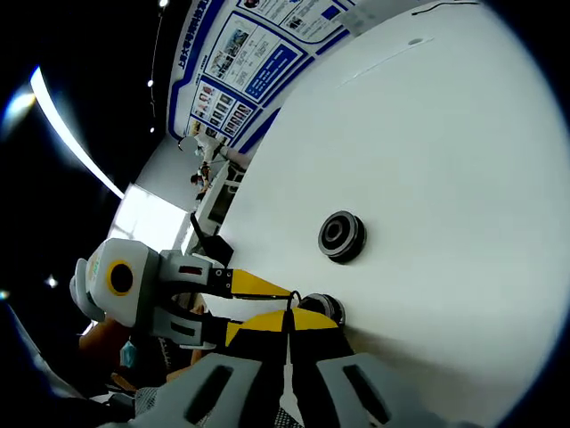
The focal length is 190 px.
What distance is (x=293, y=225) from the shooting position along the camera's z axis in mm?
252

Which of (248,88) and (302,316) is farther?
(248,88)

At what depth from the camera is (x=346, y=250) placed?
0.142 meters

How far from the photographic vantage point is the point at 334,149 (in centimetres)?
25.4

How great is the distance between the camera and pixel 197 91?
2219mm

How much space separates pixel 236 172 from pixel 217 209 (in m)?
0.523

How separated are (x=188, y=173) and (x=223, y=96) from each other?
2023 mm

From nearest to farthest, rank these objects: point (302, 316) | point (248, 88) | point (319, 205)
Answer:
point (302, 316)
point (319, 205)
point (248, 88)

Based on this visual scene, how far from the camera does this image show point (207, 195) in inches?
79.09

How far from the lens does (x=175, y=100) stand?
7.922 feet

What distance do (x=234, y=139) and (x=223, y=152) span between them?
1469mm

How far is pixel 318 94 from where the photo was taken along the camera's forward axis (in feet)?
1.507

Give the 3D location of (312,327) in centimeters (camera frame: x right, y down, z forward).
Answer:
(1.1, 5.1, 7.9)

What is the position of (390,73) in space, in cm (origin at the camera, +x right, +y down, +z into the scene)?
(17.6, -25.4, 21.3)

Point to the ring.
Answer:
[290, 300]

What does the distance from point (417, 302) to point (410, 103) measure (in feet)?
0.705

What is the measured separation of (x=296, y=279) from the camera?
7.83 inches

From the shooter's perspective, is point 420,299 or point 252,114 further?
point 252,114
